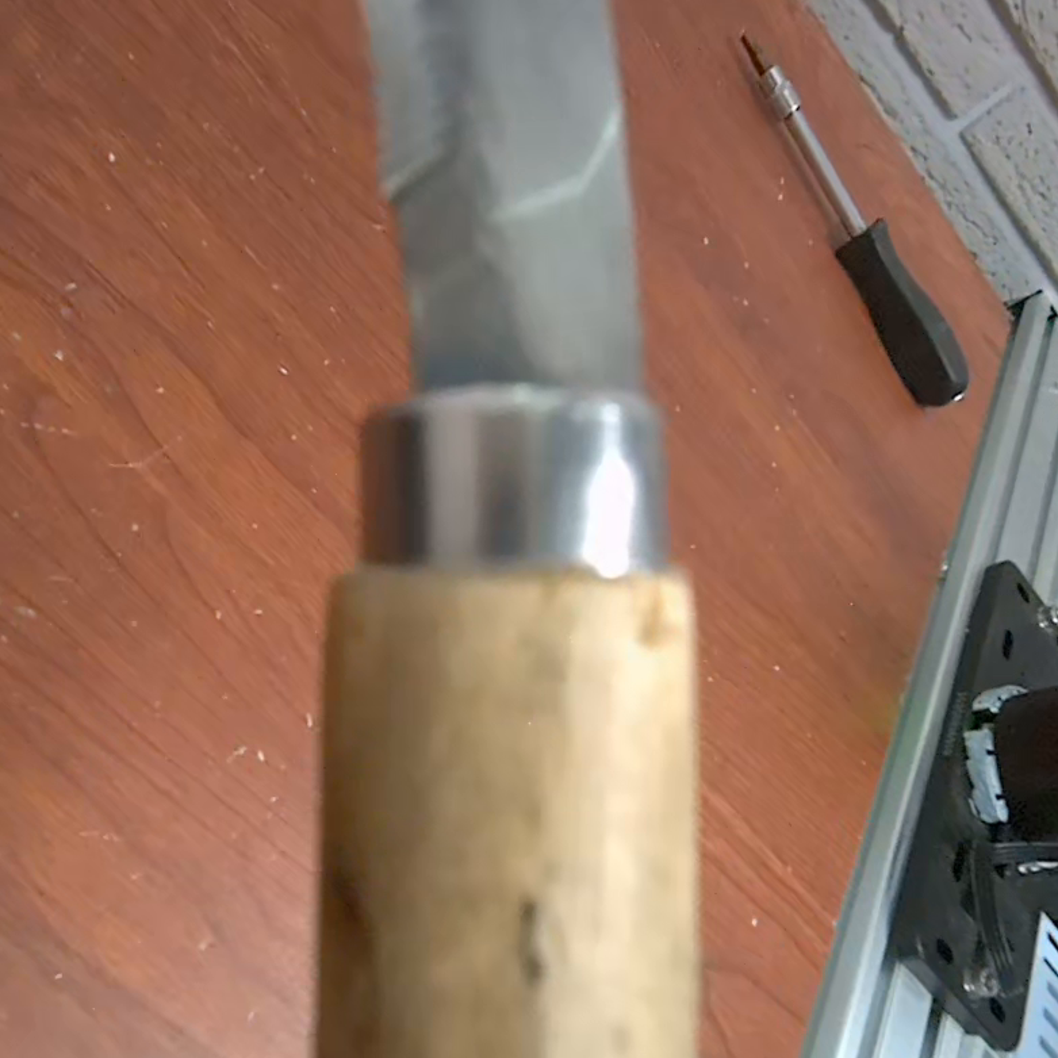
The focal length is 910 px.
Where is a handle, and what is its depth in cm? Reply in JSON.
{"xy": [909, 322], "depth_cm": 41.5}
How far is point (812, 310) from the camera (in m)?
0.399
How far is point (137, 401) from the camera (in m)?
0.220
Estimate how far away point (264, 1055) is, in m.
0.202
